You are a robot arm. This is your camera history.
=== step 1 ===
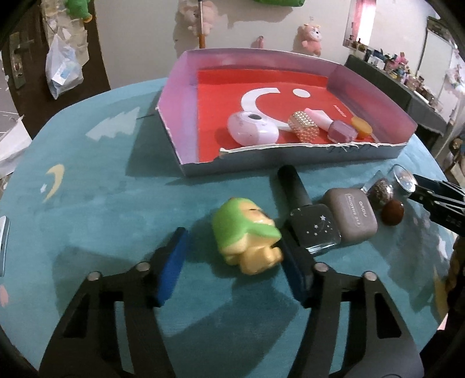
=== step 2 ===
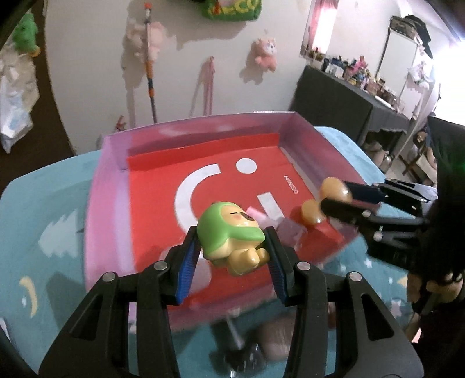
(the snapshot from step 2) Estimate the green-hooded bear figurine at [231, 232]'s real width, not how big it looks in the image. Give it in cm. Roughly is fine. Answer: That'd be about 3 cm.
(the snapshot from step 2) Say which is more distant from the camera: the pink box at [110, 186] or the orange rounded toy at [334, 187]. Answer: The pink box, by depth.
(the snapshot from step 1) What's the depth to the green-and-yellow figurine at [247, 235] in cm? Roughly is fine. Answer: 9 cm, roughly.
